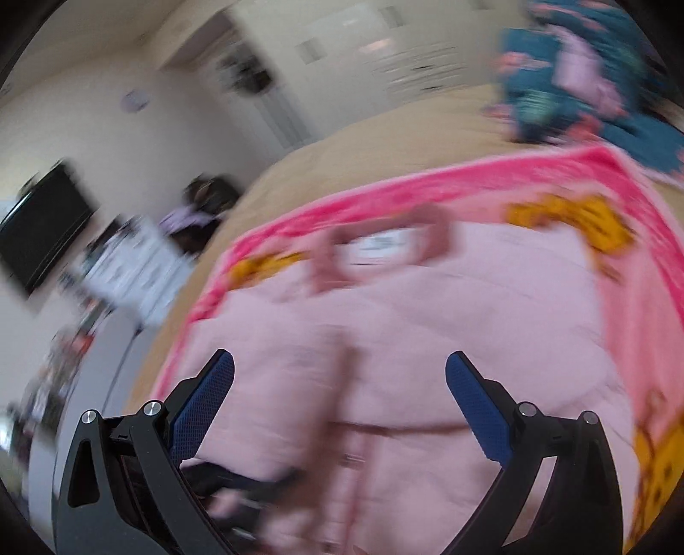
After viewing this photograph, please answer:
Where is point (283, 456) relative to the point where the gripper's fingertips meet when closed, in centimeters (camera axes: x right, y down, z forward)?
(-5.0, 11.5, 5.6)

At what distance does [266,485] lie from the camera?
0.524 feet

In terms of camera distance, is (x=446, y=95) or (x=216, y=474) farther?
(x=446, y=95)

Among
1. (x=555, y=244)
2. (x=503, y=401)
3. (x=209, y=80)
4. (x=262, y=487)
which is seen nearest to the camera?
(x=503, y=401)

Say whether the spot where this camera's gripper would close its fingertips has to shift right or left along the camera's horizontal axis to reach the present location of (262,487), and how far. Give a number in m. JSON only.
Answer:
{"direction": "left", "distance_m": 0.064}

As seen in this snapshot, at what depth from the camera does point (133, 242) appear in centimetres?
120.5

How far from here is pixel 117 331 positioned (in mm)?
991

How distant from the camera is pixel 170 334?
2.143 feet

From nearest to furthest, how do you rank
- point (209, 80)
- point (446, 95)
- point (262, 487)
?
point (262, 487) < point (446, 95) < point (209, 80)

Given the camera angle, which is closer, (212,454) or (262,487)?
(262,487)

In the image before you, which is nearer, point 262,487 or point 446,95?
point 262,487

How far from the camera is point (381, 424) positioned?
0.22m

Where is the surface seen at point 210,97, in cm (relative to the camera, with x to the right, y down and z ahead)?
(-159.5, -226.2, 235.8)

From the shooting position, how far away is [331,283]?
38.6 cm

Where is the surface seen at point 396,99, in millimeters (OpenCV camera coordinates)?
(503, -1625, 1896)

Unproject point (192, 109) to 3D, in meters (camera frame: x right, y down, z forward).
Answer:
(-1.633, -1.889, 2.091)

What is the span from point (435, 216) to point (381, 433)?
0.30m

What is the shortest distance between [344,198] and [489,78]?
2.27 metres

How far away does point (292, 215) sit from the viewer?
0.70 meters

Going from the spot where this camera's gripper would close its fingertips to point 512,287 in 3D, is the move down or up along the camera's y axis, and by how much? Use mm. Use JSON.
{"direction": "up", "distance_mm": 30}

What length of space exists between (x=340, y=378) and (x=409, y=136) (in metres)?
0.87

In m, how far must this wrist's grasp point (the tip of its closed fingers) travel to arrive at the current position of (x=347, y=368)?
0.13

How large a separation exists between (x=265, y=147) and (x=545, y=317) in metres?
3.52

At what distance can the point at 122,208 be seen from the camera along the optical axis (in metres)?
1.40

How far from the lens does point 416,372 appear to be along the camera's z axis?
0.21 metres

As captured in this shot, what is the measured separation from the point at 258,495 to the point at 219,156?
3048 mm

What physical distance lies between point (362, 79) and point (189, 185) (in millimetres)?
1815
